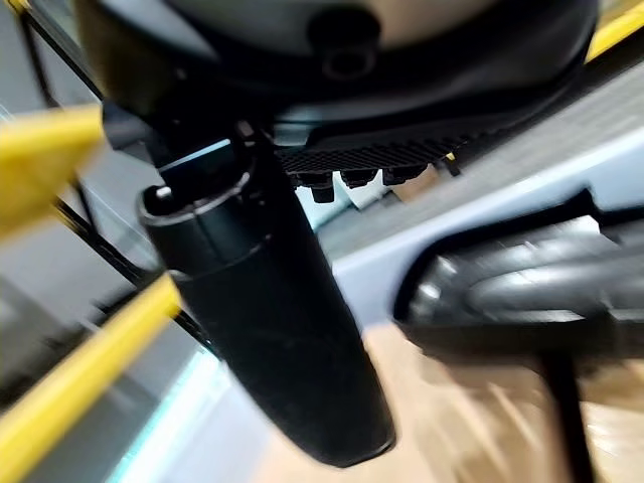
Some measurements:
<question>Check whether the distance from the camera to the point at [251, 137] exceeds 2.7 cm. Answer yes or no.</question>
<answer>Yes</answer>
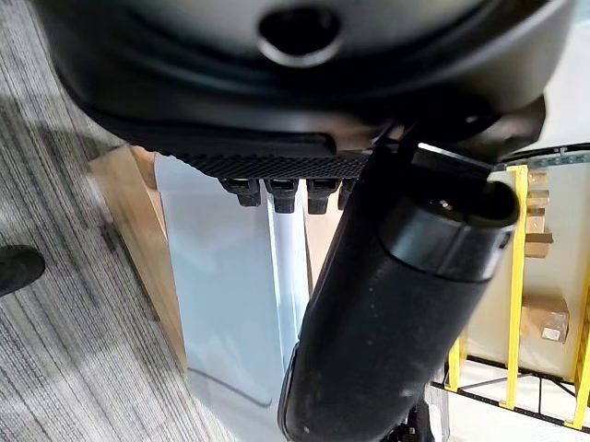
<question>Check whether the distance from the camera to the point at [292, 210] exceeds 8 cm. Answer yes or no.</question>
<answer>Yes</answer>
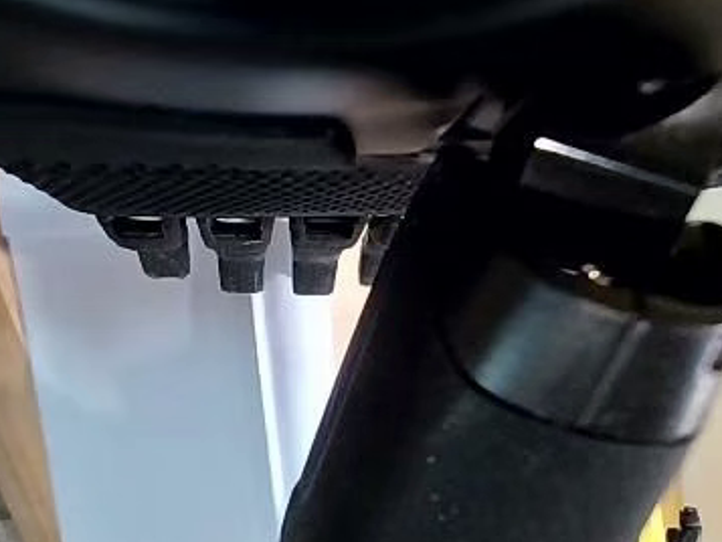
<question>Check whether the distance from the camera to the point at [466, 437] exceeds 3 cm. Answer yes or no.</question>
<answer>Yes</answer>
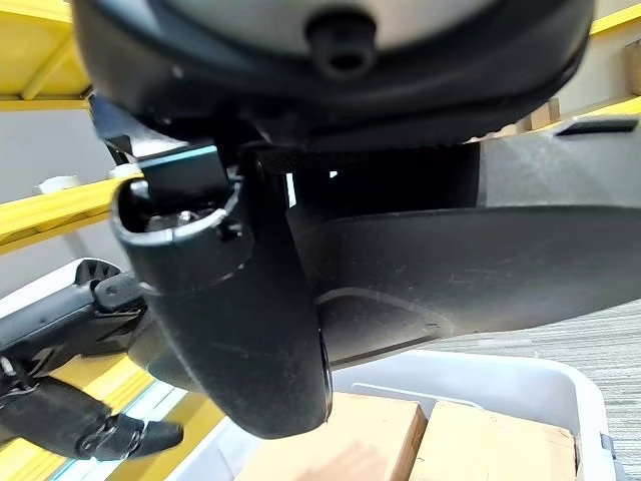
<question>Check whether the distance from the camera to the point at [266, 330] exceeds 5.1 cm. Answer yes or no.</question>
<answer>Yes</answer>
